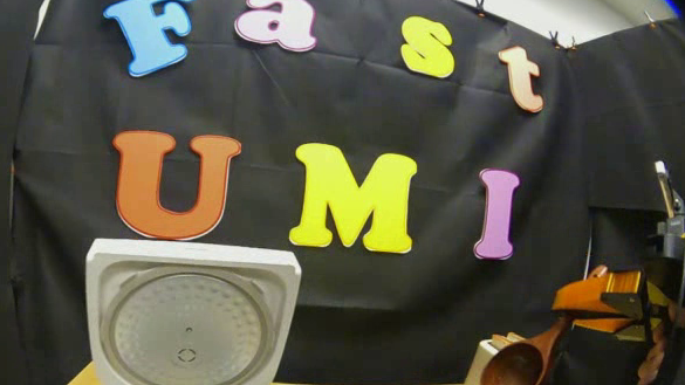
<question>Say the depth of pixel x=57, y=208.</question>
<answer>0.704 m</answer>
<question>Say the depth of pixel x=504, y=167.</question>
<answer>1.036 m</answer>
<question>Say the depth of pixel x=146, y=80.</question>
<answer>0.816 m</answer>
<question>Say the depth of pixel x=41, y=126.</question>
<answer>0.702 m</answer>
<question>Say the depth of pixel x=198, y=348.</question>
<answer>0.369 m</answer>
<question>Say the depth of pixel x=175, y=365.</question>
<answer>0.364 m</answer>
